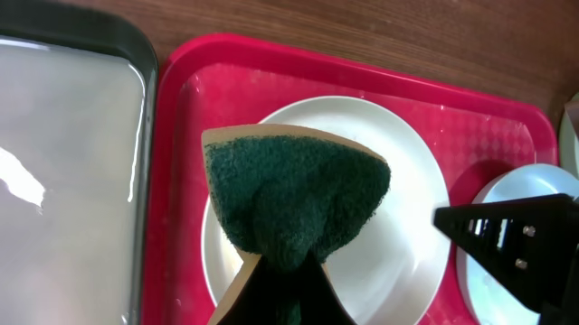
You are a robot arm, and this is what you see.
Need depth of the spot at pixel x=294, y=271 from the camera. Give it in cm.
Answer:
8.4
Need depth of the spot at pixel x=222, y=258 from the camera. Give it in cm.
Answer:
18.3
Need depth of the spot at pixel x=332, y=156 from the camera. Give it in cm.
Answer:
9.2
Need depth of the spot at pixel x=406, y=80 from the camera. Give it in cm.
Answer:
24.1
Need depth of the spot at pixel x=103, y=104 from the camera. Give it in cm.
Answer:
17.0
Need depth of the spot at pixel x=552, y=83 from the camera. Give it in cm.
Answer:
34.8
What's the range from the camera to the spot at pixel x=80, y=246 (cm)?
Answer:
16.3
